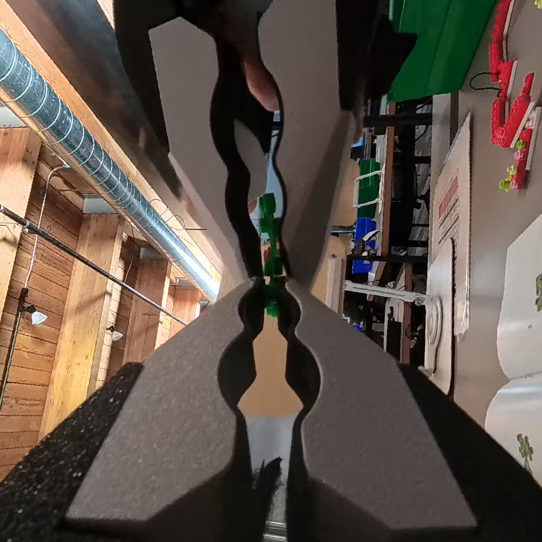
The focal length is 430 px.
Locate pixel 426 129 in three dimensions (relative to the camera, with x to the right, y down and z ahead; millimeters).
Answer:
(1690, -1481, 4938)

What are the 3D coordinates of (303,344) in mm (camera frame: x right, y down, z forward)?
(8, 18, 100)

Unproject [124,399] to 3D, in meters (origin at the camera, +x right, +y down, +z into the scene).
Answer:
(-0.030, 0.027, 0.082)

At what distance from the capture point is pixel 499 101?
449mm

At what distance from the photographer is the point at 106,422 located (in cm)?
7.7

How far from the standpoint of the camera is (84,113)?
3.29 metres

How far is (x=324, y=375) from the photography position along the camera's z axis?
3.53 inches

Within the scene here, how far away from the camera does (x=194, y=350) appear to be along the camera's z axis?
9.8cm

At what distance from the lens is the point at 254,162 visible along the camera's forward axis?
0.607 feet

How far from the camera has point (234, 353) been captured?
0.10 metres

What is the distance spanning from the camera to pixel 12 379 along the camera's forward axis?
10.597 feet

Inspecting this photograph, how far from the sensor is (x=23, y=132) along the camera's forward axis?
117.27 inches
